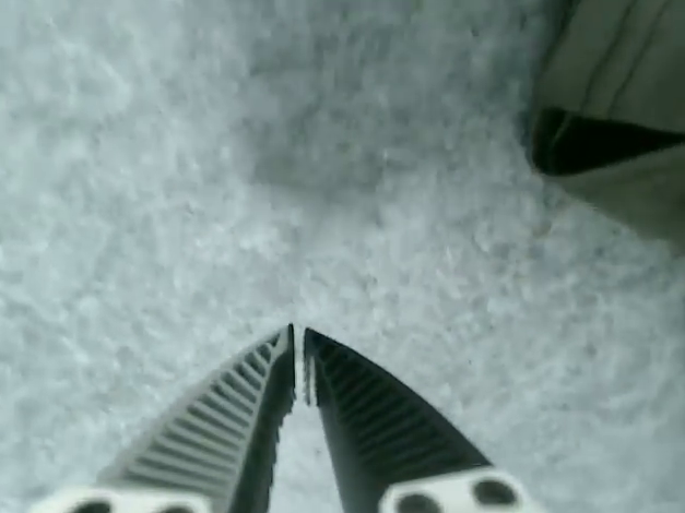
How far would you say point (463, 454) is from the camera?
0.277 ft

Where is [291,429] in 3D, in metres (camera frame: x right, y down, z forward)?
(-0.020, 0.067, 0.191)

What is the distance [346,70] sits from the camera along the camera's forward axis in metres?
0.144

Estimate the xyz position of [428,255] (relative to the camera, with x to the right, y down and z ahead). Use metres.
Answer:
(0.029, 0.000, 0.168)

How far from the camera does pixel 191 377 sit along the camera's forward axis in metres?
0.189

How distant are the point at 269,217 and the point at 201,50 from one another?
0.176ft

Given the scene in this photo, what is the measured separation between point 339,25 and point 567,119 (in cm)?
7.1

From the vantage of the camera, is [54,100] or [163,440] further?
[54,100]

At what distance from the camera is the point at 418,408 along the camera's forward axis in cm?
9.7

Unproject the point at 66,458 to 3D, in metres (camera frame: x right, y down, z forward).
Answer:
(-0.118, 0.086, 0.209)

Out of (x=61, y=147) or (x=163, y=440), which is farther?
(x=61, y=147)

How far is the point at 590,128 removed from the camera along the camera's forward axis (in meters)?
0.147

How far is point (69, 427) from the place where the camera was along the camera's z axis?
0.201 m

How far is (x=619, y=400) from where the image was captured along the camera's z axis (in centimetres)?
19.9

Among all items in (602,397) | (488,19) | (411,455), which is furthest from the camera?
(602,397)

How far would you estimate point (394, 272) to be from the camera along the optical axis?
6.71 inches

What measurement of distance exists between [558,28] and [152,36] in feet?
0.373

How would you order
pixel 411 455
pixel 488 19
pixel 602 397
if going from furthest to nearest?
pixel 602 397
pixel 488 19
pixel 411 455

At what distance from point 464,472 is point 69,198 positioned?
0.463 ft

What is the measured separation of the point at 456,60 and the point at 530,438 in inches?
5.91

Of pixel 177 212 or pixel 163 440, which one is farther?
pixel 177 212

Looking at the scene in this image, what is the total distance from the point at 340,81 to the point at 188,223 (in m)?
0.067

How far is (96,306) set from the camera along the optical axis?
0.176 m
